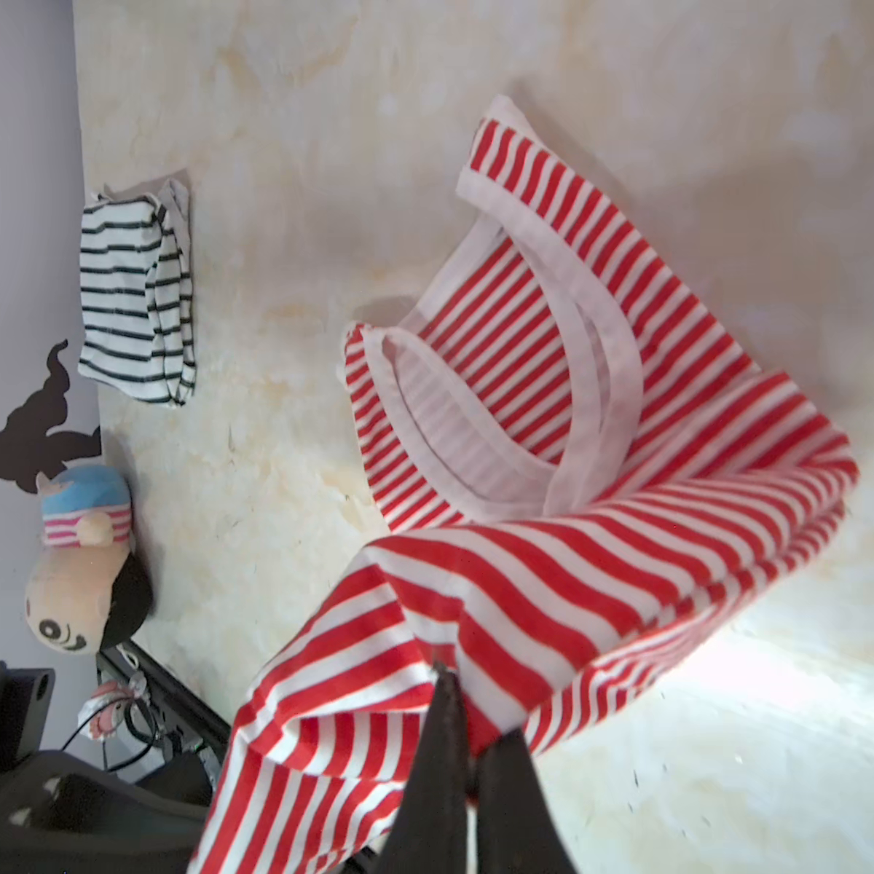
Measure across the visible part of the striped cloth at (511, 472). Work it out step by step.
Physical size ≈ 21.6 cm
Edge pixels: (227, 759), (690, 292)
Apparent size = √((690 - 227)² + (759 - 292)²) = 658 px
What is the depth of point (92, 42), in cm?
50.0
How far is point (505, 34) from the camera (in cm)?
22.9
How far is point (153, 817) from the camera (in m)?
0.163
